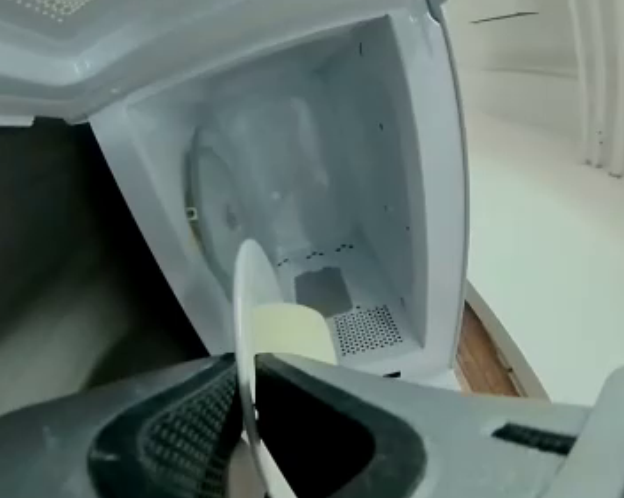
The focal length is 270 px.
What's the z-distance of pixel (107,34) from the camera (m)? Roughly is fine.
0.07

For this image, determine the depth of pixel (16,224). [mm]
81

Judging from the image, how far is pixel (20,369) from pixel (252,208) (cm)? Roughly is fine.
37

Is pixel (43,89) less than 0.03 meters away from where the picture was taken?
No

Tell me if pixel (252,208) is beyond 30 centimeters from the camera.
Yes

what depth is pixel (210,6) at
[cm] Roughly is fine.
8

